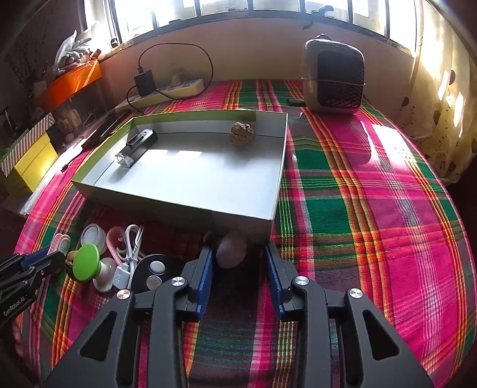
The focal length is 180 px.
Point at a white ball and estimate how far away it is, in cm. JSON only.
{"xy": [232, 248], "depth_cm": 11.3}
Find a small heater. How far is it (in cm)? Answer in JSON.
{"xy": [333, 66], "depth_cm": 19.6}
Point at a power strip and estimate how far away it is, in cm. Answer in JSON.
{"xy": [187, 89], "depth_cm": 36.4}
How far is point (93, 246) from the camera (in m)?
0.108
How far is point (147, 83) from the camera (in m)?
0.366
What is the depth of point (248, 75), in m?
0.436
